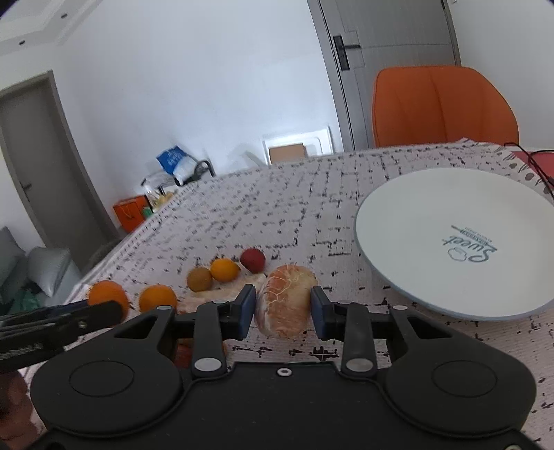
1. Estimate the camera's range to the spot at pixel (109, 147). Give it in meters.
1.972 m.
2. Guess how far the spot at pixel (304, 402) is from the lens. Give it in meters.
0.045 m.
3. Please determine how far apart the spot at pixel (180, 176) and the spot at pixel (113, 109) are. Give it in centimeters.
102.1 cm.
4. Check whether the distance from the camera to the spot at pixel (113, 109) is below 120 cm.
No.
